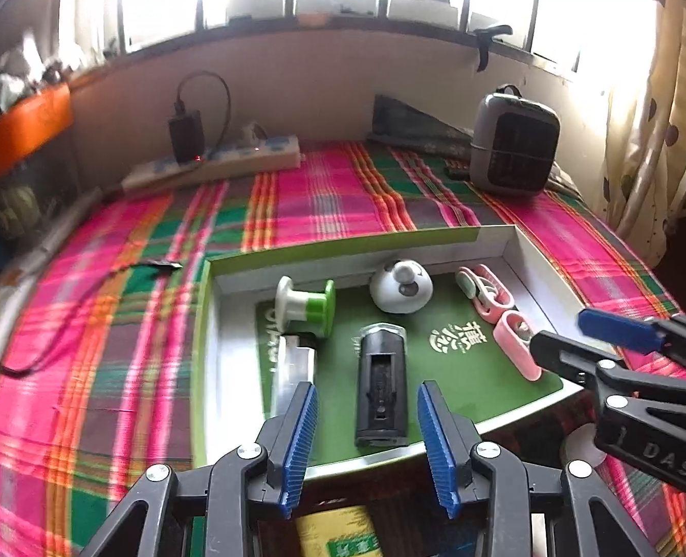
Give the pixel coordinates of a green-lined shallow box.
=> (346, 245)
what is distance of the surface at (357, 379) to the camera
Give it in cm. Tell me briefly.
=> Maybe 15.6 cm.
Along the viewing direction, how far away is the surface at (359, 362)? Give it in cm. Tell me briefly.
=> It's about 16.3 cm away.
Camera-to-white round knob near (400, 294) range? Give it in cm. Tell me briefly.
=> Roughly 19.9 cm from the viewpoint.
